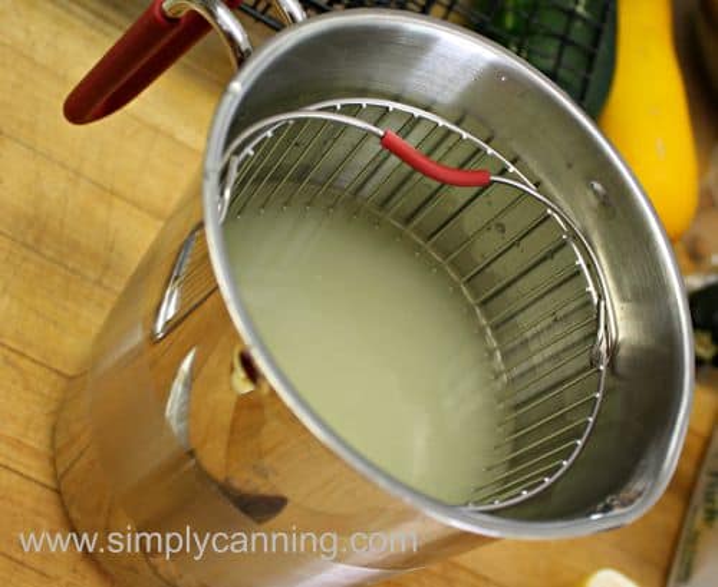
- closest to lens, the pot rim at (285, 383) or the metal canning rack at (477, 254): pot rim
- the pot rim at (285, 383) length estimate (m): 0.195
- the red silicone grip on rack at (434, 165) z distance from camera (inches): 25.4
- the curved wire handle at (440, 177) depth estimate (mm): 647
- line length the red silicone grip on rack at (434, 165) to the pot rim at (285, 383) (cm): 15.5
